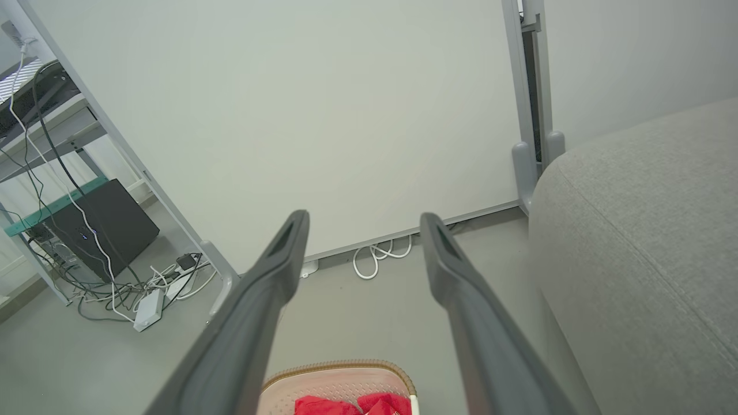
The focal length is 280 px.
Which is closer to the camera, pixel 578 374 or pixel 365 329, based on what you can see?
pixel 578 374

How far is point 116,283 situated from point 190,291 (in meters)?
0.706

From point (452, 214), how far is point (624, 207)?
519 mm

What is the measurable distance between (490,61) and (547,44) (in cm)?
11.6

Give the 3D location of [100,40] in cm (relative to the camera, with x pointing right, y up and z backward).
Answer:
(-60.5, 37.7, -60.4)

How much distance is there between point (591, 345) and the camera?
302 mm

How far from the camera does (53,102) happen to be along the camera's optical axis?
0.807 meters

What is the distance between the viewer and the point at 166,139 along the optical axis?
2.377 feet

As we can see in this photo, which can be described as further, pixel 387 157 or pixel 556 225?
pixel 387 157

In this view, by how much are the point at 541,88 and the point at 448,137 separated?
0.222 metres

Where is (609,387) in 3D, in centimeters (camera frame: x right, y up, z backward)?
(24.9, -18.7, -27.2)

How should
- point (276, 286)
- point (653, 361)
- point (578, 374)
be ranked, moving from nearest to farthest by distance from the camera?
point (276, 286) < point (653, 361) < point (578, 374)

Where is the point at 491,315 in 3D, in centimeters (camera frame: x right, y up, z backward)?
(2.9, -2.6, -6.5)

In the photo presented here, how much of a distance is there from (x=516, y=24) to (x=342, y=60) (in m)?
0.362

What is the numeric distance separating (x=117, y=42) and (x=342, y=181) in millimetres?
604

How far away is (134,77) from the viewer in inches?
25.40

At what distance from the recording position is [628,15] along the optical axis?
20.45 inches

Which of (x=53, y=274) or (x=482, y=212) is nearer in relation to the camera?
(x=482, y=212)

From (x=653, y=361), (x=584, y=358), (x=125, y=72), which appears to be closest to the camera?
(x=653, y=361)

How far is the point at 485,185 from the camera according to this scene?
740mm

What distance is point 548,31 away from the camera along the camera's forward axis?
551mm

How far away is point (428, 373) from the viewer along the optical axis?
0.550 m

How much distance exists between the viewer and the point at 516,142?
0.677m
